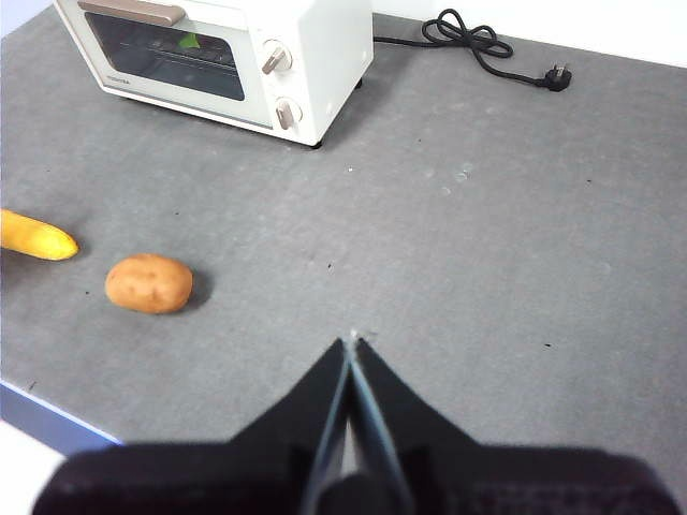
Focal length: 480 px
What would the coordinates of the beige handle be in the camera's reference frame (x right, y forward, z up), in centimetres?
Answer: [-21.1, 52.9, 26.1]
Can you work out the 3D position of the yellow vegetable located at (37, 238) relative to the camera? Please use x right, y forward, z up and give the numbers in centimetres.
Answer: [-36.5, 56.3, 2.0]
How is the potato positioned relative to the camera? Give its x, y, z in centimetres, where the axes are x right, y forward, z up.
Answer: [-21.0, 50.0, -2.9]
